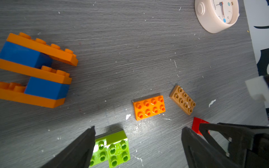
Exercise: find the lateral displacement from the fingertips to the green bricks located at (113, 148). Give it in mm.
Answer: 32 millimetres to the left
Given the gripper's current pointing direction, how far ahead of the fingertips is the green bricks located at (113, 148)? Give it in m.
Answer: Approximately 0.017 metres
